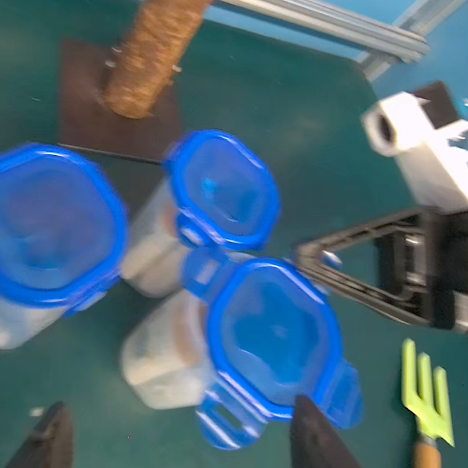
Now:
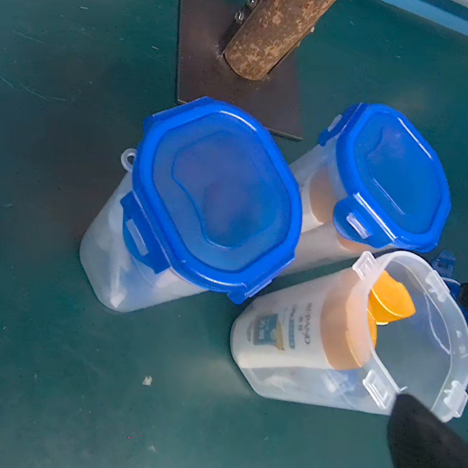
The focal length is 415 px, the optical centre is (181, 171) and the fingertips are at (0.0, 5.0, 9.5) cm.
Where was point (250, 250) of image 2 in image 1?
[75, 269]
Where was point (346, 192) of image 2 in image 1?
[178, 208]
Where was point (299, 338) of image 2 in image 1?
[162, 345]
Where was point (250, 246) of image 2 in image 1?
[75, 266]
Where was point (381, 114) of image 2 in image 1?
[212, 138]
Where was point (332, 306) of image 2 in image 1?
[180, 311]
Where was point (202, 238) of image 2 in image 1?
[26, 264]
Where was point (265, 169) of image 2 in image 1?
[91, 197]
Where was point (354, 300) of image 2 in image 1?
[194, 302]
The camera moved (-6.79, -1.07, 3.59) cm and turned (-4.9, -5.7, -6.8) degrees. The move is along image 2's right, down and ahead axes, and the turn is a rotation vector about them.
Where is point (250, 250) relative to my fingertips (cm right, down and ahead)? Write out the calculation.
Same point in image 1: (75, 269)
Lens distortion: small
Without the rotation = (75, 269) rotated by (4.9, 5.7, 6.8) degrees = (111, 220)
Disparity in x = 111 - 250 = -139 px
Pixels from centre = 111 - 181 = -70 px
Depth = (focal length * move right - pixels from centre * move ahead) / disparity = (415 * (-6.79) - (-70) * 3.59) / (-139) = (-2817.85 - (-251.3)) / (-139) = -2566.55 / (-139) = 18.5 cm
Right of the camera ≈ 3.1 cm
Down from the camera ≈ 3.3 cm
Offset = (right, down, depth) - fingertips = (3.1, 3.3, 18.5) - (0.0, 5.0, 9.5) = (3.1, -1.7, 9.0) cm
Between the fingers? no
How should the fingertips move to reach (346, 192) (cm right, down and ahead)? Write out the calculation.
Same point in image 1: (178, 208)
Lens distortion: small
Without the rotation = (178, 208) rotated by (4.9, 5.7, 6.8) degrees = (217, 174)
Disparity in x = 217 - 346 = -129 px
Pixels from centre = 217 - 181 = 36 px
Depth = (focal length * move right - pixels from centre * move ahead) / disparity = (415 * (-6.79) - 36 * 3.59) / (-129) = (-2817.85 - 129.24) / (-129) = -2947.09 / (-129) = 22.8 cm
Right of the camera = (x - centre x) * depth / focal length = (346 - 181) * 22.8 / 415 = 9.1 cm
Down from the camera = (y - centre y) * depth / focal length = (192 - 171) * 22.8 / 415 = 1.2 cm
Offset = (right, down, depth) - fingertips = (9.1, 1.2, 22.8) - (0.0, 5.0, 9.5) = (9.1, -3.8, 13.3) cm
Between the fingers? no
